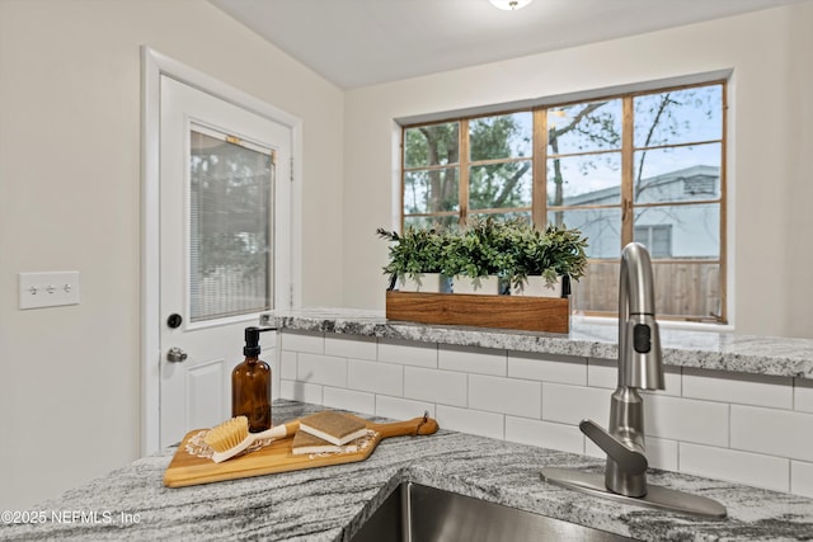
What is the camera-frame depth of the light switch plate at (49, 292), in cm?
150.0
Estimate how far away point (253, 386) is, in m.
0.879
